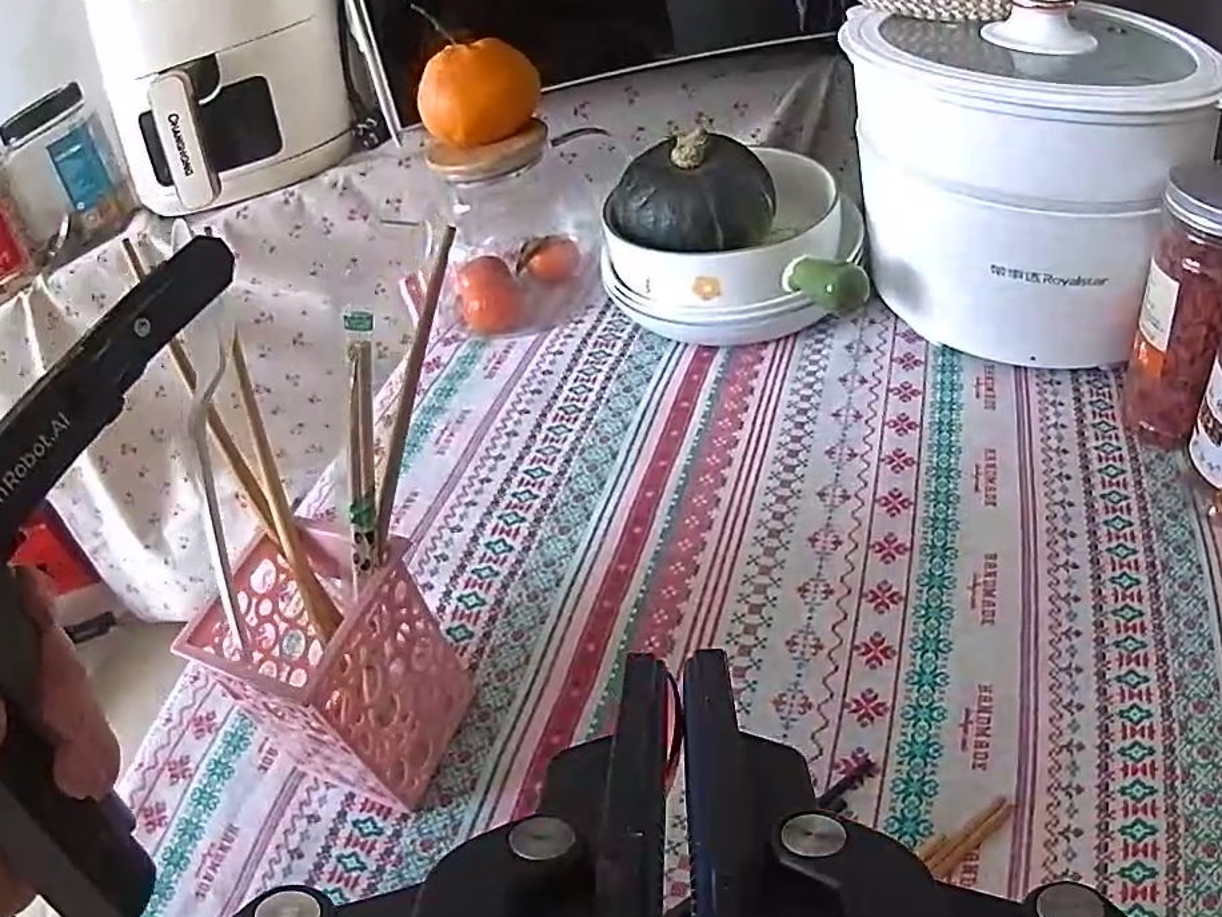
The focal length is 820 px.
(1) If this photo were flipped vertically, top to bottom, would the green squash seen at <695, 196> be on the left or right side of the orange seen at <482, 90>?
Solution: Right.
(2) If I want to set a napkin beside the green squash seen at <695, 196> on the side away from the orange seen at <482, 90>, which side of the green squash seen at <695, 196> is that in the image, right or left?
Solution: Right.
